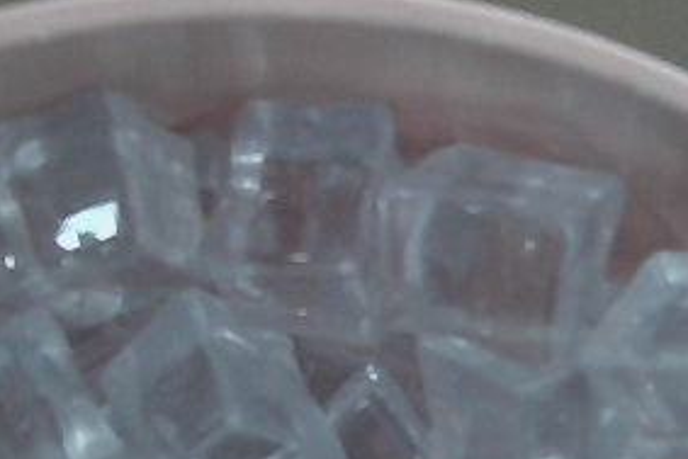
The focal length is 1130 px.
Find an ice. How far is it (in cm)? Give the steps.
Location: (227, 406)
Opposite edges: (125, 448), (298, 364)
Size in pixels = √((298 - 125)² + (448 - 364)²) = 192 px
Actual size ≈ 2.4 cm
Depth = focal length · actual size / size in pixels = 1130 · 2.4 / 192 = 14.1 cm
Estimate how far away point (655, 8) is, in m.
0.21
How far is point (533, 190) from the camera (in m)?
0.13
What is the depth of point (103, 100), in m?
0.13
